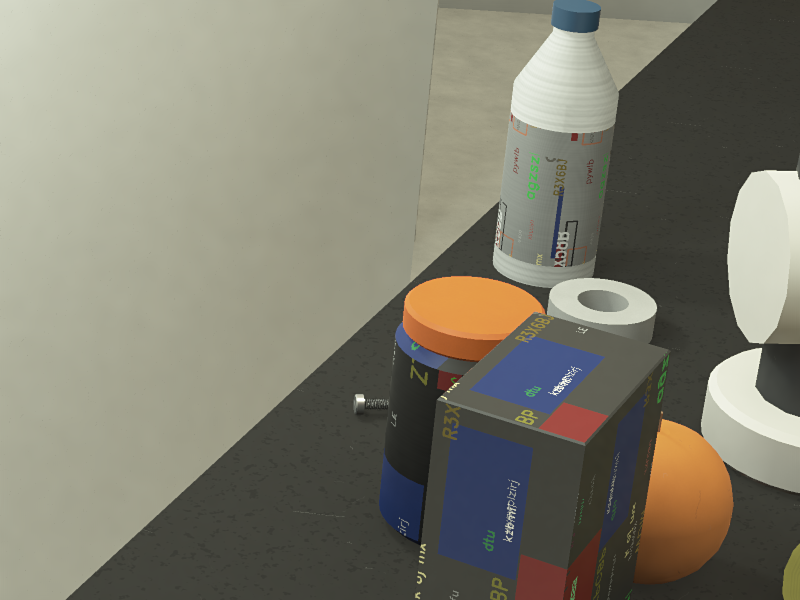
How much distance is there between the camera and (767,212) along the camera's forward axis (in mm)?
1039

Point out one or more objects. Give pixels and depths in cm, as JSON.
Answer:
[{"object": "bottle", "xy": [557, 154], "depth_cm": 123.8}]

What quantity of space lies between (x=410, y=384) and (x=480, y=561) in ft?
0.58

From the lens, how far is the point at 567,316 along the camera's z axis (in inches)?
47.21

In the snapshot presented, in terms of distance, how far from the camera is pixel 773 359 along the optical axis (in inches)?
42.17

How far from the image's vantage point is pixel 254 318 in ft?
6.37

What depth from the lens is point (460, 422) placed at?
30.16 inches

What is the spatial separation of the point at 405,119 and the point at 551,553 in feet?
4.82

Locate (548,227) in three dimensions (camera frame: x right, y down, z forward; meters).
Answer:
(0.095, -0.046, 1.259)

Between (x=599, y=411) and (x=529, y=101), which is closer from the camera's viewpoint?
(x=599, y=411)

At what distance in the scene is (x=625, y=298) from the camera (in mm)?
1227

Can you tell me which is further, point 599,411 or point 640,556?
point 640,556

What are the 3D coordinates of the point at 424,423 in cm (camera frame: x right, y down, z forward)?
(1.2, 5.9, 94.8)

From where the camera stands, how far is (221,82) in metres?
1.74

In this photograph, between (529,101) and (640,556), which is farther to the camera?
(529,101)

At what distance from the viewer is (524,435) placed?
2.476ft

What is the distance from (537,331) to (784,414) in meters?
0.29

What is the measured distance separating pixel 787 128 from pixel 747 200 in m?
0.56
